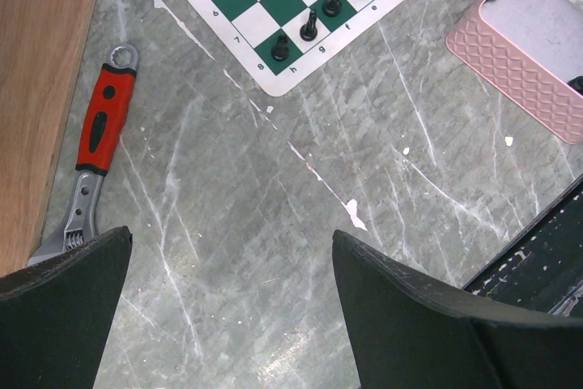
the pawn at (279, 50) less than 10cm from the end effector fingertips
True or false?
False
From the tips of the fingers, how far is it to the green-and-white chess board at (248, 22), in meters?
0.29m
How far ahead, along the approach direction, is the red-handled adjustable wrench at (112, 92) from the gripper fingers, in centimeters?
21cm
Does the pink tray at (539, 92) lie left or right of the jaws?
Right
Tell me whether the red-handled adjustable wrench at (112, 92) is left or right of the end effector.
Left
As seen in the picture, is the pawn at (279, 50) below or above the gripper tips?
Above
